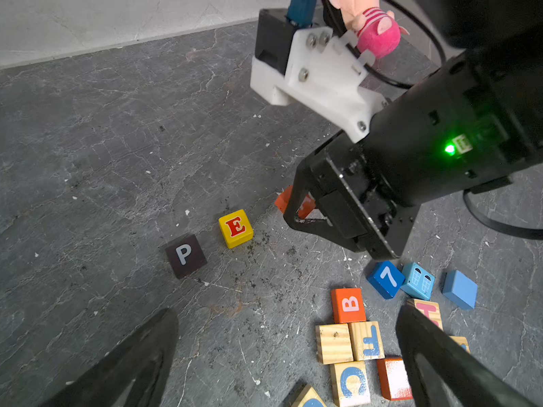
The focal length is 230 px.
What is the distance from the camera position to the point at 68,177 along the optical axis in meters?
0.262

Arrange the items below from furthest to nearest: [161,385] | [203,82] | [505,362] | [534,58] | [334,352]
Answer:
[203,82], [505,362], [334,352], [161,385], [534,58]

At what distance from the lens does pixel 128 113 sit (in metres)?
0.309

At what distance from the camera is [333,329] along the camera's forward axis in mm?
218

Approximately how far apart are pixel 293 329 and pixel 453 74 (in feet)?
0.732

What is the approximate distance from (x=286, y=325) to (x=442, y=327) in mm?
167

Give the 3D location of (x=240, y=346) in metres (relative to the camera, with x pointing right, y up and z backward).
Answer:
(-0.028, -0.123, -0.216)

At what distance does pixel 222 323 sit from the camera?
22.2cm

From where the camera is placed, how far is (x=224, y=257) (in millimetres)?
248

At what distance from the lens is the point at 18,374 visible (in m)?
0.192

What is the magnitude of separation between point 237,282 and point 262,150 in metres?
0.165

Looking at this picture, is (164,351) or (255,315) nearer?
(164,351)

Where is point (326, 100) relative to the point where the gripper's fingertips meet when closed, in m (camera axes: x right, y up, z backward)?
(0.025, 0.102, -0.030)

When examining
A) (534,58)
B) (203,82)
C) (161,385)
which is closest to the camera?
(534,58)

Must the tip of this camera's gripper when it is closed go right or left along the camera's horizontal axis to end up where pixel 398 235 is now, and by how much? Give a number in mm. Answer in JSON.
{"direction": "right", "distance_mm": 59}

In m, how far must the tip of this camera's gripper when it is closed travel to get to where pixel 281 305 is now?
0.147

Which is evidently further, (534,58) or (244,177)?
(244,177)

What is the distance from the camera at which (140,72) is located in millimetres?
344

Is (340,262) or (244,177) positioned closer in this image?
(340,262)

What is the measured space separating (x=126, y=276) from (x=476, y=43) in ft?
0.928

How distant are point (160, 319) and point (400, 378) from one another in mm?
227

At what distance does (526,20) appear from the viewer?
5.5cm

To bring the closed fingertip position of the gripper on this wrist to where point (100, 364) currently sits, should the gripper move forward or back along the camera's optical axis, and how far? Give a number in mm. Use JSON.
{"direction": "back", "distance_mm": 26}

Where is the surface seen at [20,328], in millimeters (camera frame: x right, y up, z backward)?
(-202, -94, -204)

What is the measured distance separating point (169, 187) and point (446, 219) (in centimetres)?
37.2

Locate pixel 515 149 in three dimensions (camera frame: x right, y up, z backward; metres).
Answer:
(0.093, 0.019, -0.080)

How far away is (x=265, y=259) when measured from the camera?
0.252m
